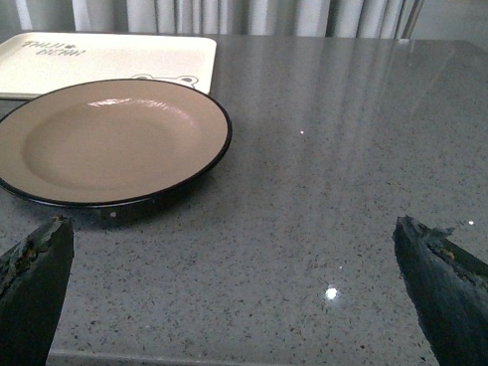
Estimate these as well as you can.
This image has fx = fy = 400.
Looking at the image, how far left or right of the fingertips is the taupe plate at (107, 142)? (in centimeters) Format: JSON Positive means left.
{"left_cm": 9.6}
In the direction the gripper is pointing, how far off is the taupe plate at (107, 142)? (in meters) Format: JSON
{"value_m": 0.271}
